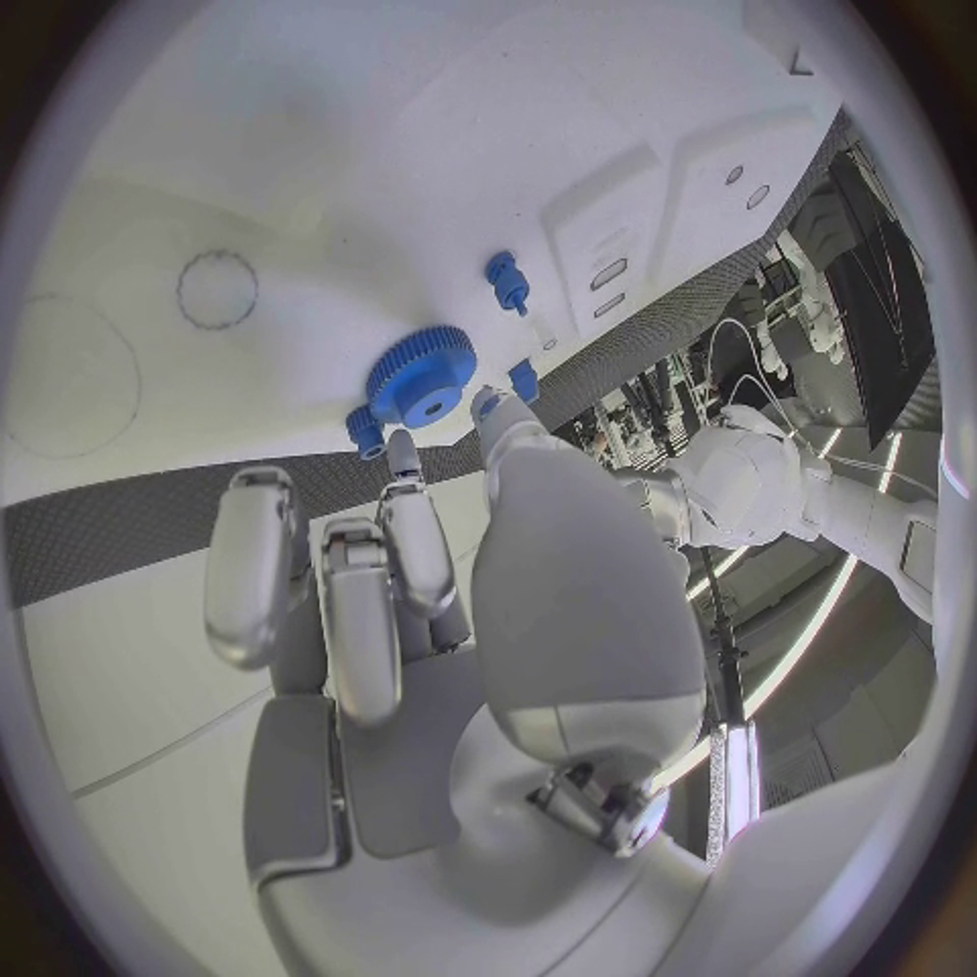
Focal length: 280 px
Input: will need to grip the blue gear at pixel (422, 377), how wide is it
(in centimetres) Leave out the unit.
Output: 5.6
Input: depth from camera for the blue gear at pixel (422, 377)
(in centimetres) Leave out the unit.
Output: 12.7
